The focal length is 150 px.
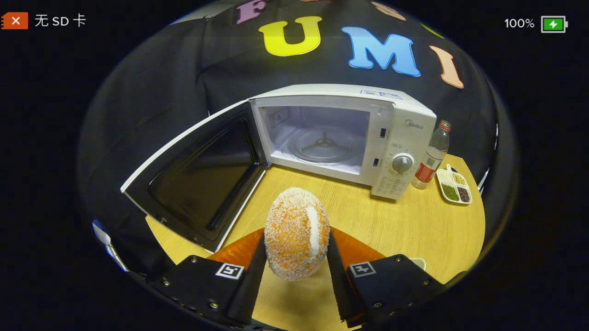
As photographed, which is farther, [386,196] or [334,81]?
[334,81]

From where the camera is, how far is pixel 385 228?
0.792 feet

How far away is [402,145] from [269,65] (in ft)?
2.287

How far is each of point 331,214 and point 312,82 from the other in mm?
603

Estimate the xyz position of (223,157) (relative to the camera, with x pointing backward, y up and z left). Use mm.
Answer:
(-266, 26, 142)

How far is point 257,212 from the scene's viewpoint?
1.040ft

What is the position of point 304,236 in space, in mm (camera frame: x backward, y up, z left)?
(-101, -58, -7)

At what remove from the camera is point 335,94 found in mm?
225

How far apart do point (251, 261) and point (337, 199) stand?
0.277 metres

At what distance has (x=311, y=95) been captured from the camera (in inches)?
9.48

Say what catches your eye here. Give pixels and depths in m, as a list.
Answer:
- table [405, 230]: 0.223 m
- microwave [349, 138]: 0.452 m
- food [297, 232]: 0.103 m

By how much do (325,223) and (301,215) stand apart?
2.3 cm

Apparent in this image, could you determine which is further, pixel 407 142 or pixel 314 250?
pixel 407 142

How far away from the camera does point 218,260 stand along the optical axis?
72 mm

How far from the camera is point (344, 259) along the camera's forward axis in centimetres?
7.9

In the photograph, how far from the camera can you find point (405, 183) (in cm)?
24.2

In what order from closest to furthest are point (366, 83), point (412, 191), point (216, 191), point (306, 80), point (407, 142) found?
point (407, 142), point (216, 191), point (412, 191), point (366, 83), point (306, 80)

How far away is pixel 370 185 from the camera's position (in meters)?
0.320
